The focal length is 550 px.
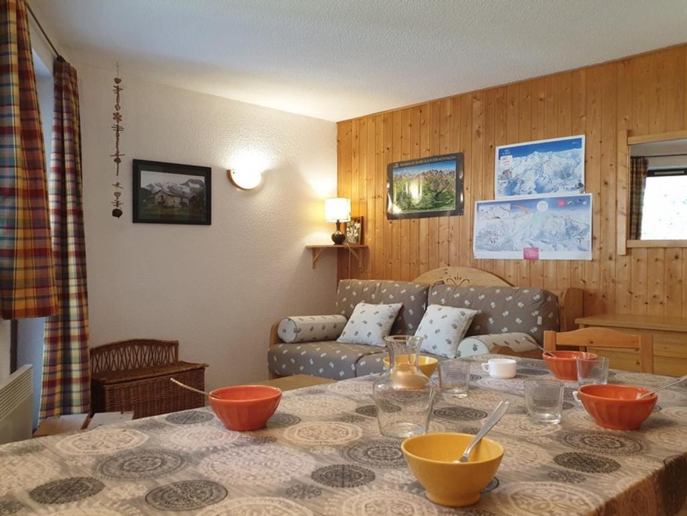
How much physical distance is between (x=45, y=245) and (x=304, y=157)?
9.70 ft

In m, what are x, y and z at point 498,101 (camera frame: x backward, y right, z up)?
(-4.08, 1.15, 1.16)

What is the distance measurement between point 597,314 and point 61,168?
133 inches

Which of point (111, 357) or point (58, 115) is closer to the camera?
point (58, 115)

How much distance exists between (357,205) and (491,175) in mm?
1408

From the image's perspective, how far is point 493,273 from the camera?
4.10m

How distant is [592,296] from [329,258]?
7.85 ft

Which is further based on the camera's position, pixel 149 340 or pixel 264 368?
pixel 264 368

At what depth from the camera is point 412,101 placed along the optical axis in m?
4.51

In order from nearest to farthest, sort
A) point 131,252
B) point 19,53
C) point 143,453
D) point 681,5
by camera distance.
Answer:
point 143,453, point 19,53, point 681,5, point 131,252

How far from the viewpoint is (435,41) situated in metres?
3.24

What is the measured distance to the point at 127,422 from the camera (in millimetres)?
1225

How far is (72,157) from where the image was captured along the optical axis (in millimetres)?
3195

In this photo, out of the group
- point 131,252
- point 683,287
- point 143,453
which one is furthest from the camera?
point 131,252

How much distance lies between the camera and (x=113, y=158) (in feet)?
12.5

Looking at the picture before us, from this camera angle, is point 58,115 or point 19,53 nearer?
point 19,53

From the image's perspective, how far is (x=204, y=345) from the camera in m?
4.27

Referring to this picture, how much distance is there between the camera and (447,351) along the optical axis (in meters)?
3.58

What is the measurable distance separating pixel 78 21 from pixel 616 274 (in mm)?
3499

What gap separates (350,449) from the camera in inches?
40.9

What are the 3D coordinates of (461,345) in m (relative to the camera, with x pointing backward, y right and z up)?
(-3.16, 0.67, -0.50)

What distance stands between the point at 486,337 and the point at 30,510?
267 cm

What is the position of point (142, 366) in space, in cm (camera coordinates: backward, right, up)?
(-386, -140, -76)
